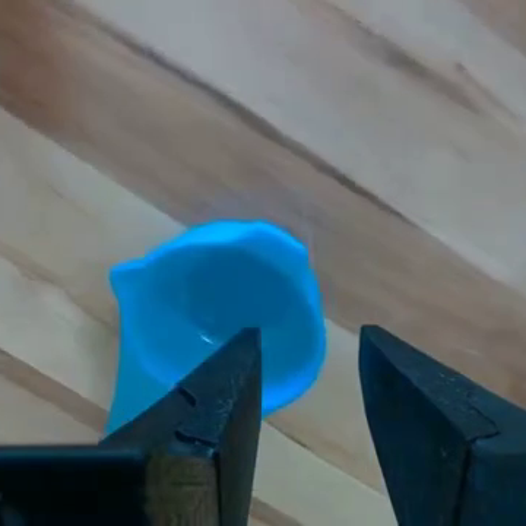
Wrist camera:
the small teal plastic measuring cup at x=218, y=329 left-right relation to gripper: left
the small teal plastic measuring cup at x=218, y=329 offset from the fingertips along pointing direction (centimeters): 3.2
